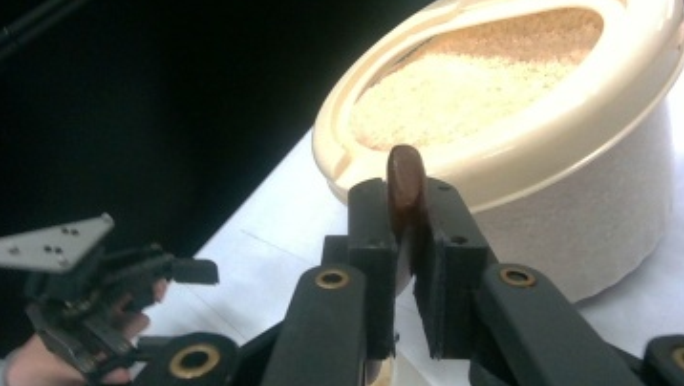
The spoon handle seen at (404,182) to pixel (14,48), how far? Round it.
Approx. 114 cm.
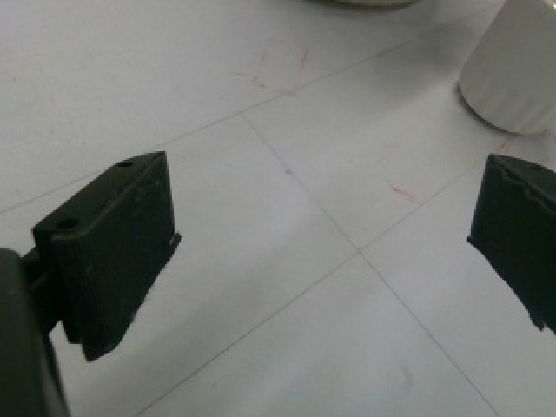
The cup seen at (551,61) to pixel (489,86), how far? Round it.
Approx. 3 cm.
